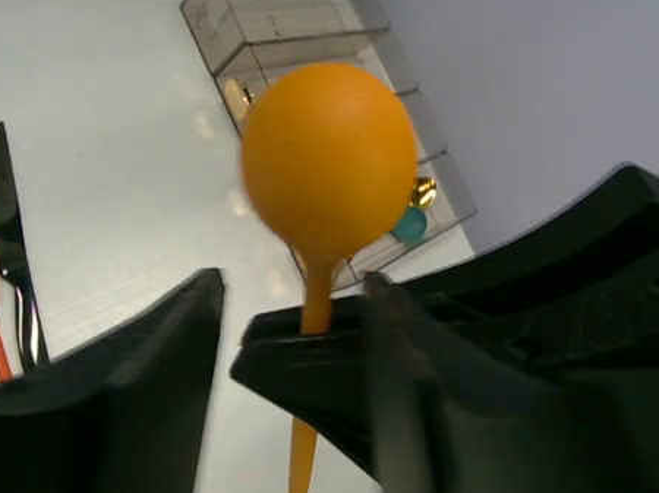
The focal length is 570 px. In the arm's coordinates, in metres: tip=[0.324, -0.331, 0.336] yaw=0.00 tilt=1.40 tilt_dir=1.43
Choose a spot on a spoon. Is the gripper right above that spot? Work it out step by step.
Spoon: pixel (328, 166)
Spot straight below the gripper: (292, 282)
Offset right in the picture ≈ -0.017 m (measured parallel to the ground, though from here the point appears right of the landing spot)
Offset up in the picture ≈ 0.012 m
Picture right, in the arm's axes = (cos(yaw), sin(yaw)) = (cos(0.00), sin(0.00)) = (1.000, 0.000)
Picture up, in the arm's axes = (-sin(yaw), cos(yaw)) = (0.000, 1.000)
Move = offset right * picture right + offset up * picture up = -0.017 * (1.000, 0.000) + 0.012 * (0.000, 1.000) = (-0.017, 0.012) m
Target = tip + move = (0.324, -0.331) + (-0.017, 0.012) = (0.307, -0.319) m
Length of the move = sqrt((-0.017)^2 + 0.012^2) = 0.021 m
Lined up (within 0.02 m)? 0.021 >= 0.02, so no
